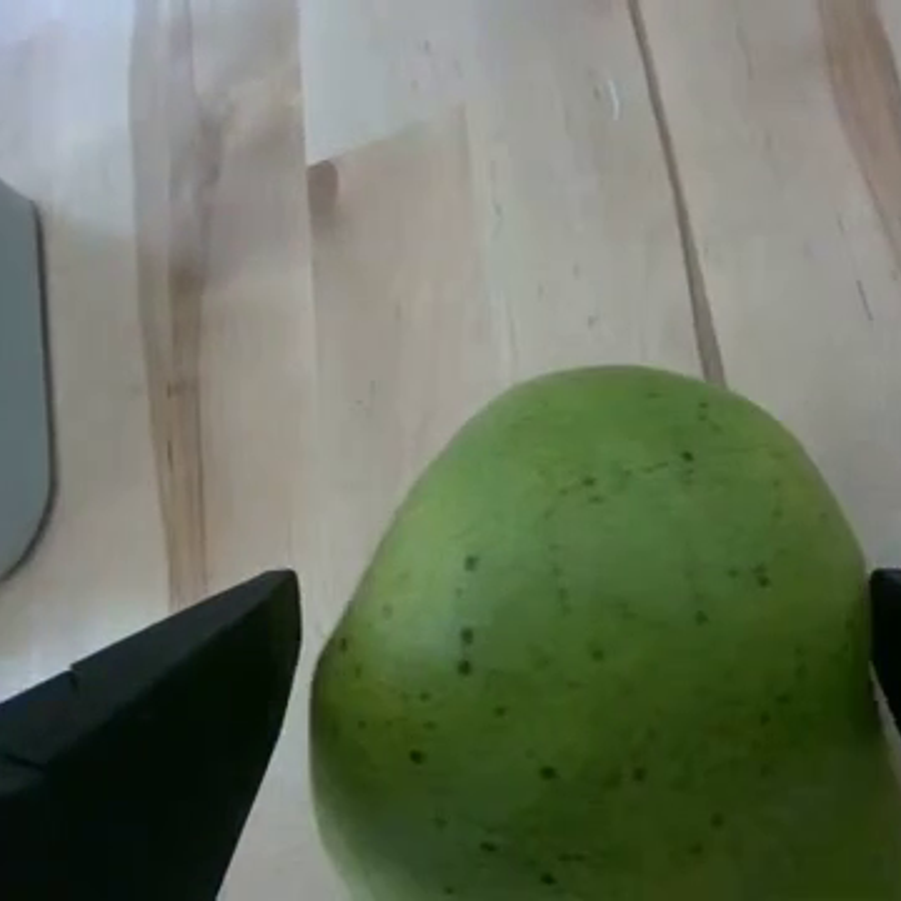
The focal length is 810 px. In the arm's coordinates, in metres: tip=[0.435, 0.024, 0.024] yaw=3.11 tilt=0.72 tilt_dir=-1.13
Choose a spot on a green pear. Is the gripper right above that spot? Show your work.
Green pear: at (599, 624)
Where the gripper would land: (589, 599)
Offset right in the image ≈ 0.008 m
Offset up in the image ≈ -0.005 m
Image right, in the arm's axes = (cos(yaw), sin(yaw)) = (cos(3.11), sin(3.11)) = (-1.000, 0.032)
Image up, in the arm's axes = (-sin(yaw), cos(yaw)) = (-0.032, -1.000)
Move = offset right * image right + offset up * image up = 0.008 * (-1.000, 0.032) + (-0.005) * (-0.032, -1.000) = (-0.008, 0.005) m
New position = tip + move = (0.435, 0.024) + (-0.008, 0.005) = (0.427, 0.029) m
Distance to move = sqrt((-0.008)^2 + 0.005^2) = 0.009 m
Lined up (within 0.02 m)? 0.009 < 0.02, so yes
